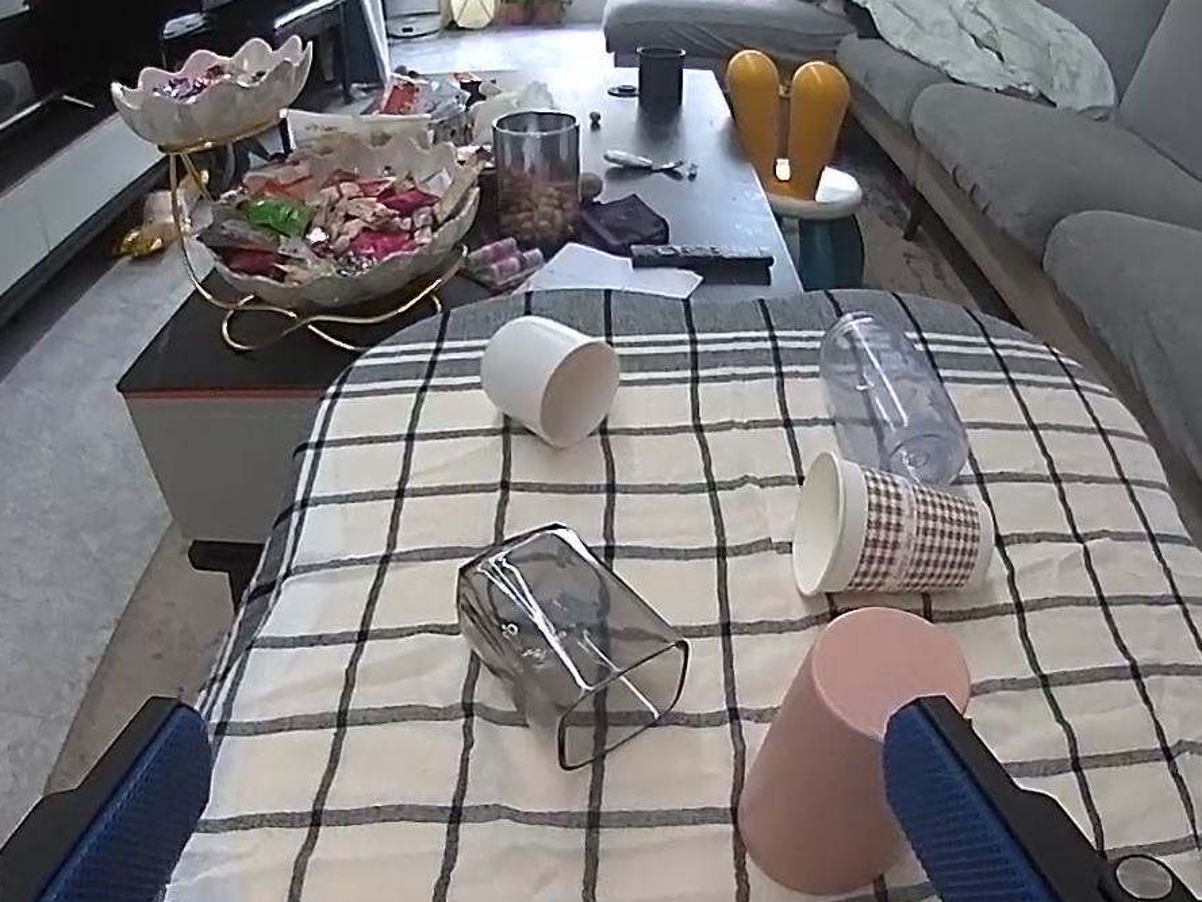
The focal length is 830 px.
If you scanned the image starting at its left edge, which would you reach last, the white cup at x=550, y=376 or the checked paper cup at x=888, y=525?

the checked paper cup

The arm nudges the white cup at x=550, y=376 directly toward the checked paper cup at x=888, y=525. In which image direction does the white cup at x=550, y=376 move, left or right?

right

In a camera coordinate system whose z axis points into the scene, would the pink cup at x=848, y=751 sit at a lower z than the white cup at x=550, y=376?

yes

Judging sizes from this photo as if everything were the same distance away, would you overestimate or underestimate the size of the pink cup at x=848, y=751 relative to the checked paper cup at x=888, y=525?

overestimate

